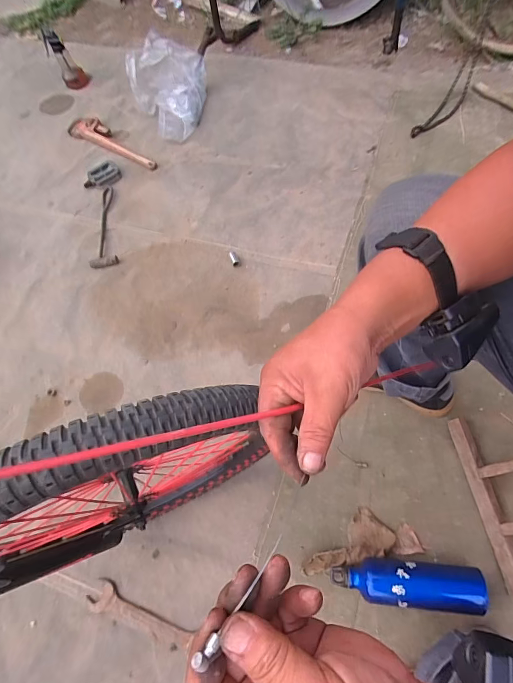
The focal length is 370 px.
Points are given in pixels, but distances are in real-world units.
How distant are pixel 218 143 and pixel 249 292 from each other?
22.60 inches

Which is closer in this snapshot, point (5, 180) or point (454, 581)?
point (454, 581)

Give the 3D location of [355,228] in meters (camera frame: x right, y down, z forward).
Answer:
(0.266, -0.294, 0.983)

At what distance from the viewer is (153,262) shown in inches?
41.23

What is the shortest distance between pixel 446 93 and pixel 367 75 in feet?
0.880

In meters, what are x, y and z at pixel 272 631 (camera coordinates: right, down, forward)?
(0.009, 0.149, 0.174)

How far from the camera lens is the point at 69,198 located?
123.9 centimetres

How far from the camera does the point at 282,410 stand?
264 mm

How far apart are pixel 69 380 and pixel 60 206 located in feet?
2.024

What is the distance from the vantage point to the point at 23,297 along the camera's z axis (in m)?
1.047

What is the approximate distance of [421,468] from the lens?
689 mm

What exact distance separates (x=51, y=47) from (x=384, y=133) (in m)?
1.177

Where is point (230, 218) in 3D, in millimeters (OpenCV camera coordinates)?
(-69, -341, 1079)

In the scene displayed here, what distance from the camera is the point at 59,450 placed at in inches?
11.52

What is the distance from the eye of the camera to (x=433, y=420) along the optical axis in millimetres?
721

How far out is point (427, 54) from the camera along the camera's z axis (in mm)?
1173

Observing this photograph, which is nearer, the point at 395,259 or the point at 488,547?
the point at 395,259

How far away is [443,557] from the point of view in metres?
0.618

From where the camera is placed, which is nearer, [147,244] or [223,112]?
[147,244]

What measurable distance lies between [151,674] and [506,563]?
0.651m

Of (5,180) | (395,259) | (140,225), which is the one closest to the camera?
(395,259)

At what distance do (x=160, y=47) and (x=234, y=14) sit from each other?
423 mm

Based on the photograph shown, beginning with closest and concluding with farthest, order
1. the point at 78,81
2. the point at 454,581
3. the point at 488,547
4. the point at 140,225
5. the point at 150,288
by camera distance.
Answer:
the point at 454,581
the point at 488,547
the point at 150,288
the point at 140,225
the point at 78,81
